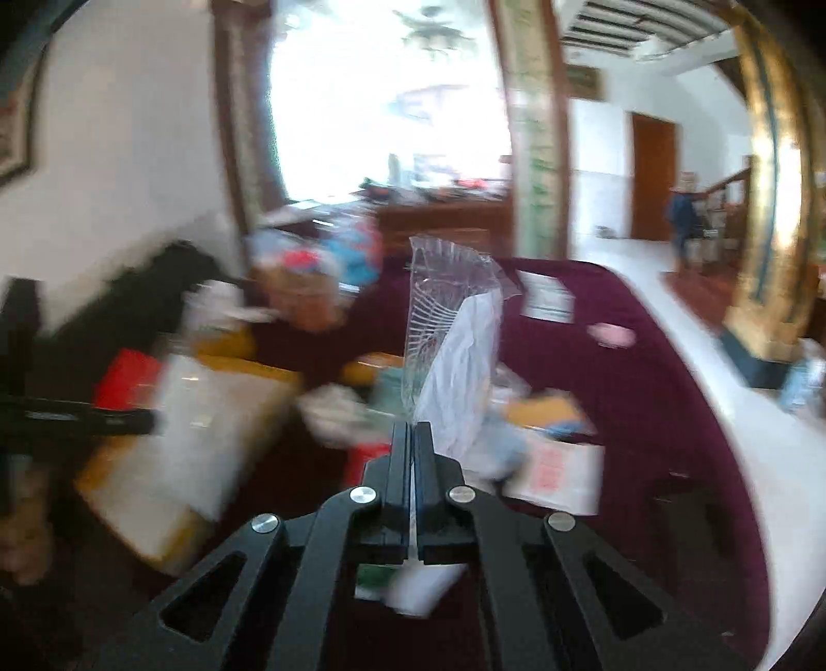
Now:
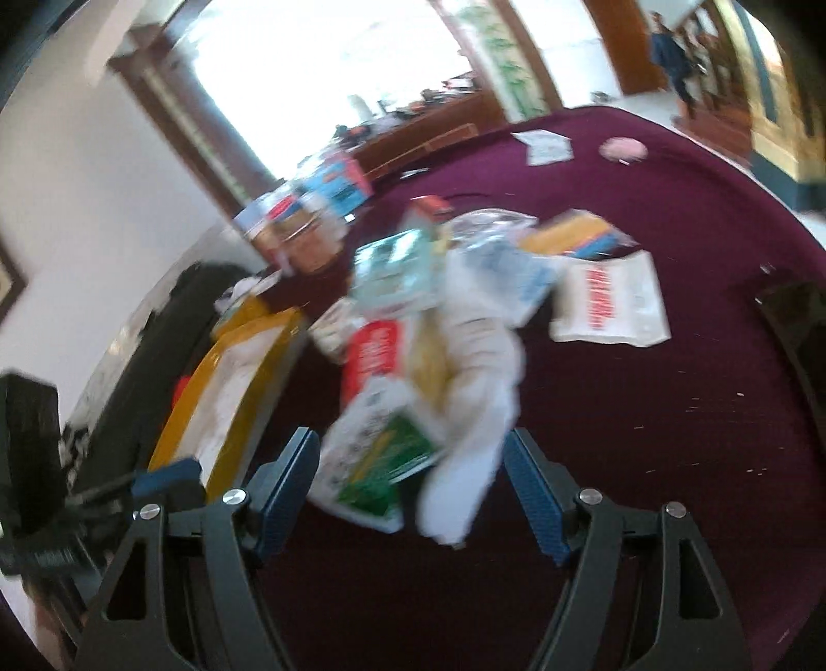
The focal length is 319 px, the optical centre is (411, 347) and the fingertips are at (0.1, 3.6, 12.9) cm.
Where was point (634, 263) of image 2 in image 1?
[584, 452]
